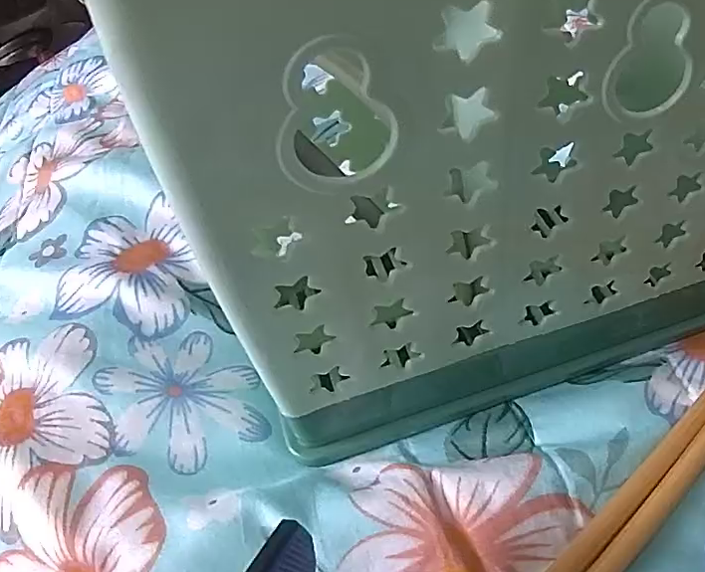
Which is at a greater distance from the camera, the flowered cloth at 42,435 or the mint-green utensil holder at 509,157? the flowered cloth
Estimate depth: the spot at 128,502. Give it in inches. 6.0 in
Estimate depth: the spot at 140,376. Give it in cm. 18.1 cm
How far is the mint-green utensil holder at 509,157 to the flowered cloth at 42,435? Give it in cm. 15.3 cm
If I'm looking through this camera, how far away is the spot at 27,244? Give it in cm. 23.2 cm
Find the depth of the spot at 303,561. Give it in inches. 4.2 in
